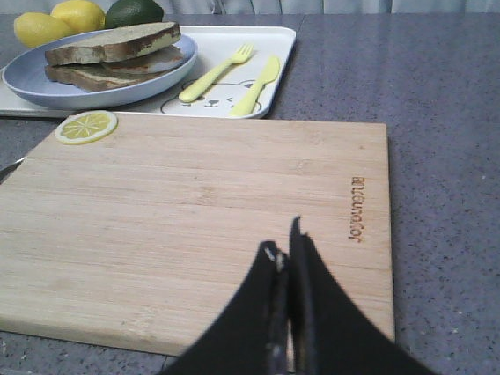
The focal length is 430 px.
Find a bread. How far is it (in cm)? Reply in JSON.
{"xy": [120, 44], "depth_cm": 45.8}
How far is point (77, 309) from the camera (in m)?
0.27
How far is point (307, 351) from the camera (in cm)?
6.8
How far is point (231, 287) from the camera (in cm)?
27.0
